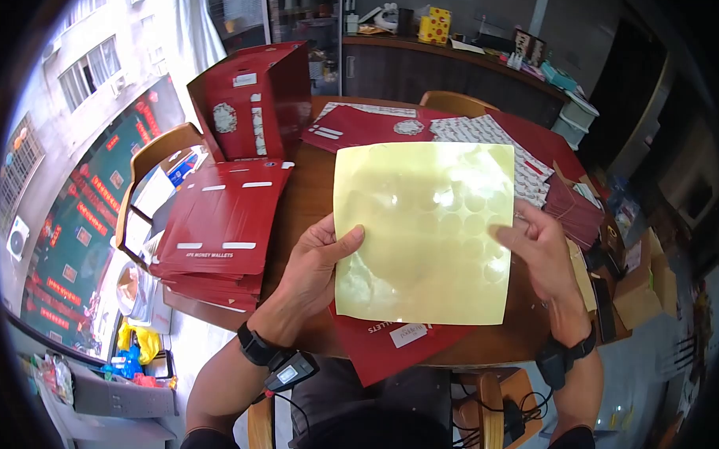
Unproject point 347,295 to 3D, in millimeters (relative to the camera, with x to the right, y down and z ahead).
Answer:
(-15, 87, 288)

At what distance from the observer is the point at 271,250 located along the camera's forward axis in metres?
0.413

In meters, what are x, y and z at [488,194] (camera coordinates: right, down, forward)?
(0.146, -0.036, 0.247)

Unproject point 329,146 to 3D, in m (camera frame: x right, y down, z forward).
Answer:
(-0.068, -0.178, 0.527)

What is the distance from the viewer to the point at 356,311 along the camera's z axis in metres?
0.281

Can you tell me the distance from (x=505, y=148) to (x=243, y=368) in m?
0.398

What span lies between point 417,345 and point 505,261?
6.73 inches

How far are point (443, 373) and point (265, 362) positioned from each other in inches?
18.98

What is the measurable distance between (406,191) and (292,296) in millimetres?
173

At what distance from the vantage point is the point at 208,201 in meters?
0.378

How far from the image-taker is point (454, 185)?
0.254m

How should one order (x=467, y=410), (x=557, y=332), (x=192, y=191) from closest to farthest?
(x=557, y=332)
(x=192, y=191)
(x=467, y=410)

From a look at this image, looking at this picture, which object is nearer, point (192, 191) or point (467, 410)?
point (192, 191)

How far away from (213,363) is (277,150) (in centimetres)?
39.9

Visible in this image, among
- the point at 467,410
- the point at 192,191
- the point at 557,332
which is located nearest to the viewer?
the point at 557,332

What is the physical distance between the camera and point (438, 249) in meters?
0.263

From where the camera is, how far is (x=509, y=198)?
24.0 cm

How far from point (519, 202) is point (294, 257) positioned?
0.280m

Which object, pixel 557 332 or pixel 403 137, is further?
pixel 403 137

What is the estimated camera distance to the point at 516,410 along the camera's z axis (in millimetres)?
437

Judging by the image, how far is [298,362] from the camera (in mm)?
245

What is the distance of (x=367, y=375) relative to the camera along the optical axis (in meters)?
0.286

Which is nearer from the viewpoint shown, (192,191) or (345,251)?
(345,251)
